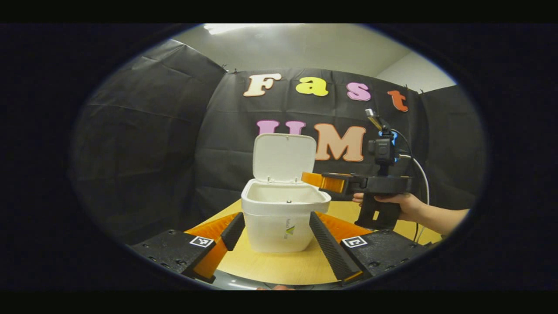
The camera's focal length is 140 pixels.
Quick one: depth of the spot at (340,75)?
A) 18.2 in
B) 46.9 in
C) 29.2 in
C
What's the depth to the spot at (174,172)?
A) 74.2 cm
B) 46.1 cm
A
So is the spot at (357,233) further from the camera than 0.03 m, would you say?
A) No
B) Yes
B
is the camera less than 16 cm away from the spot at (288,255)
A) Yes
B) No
B
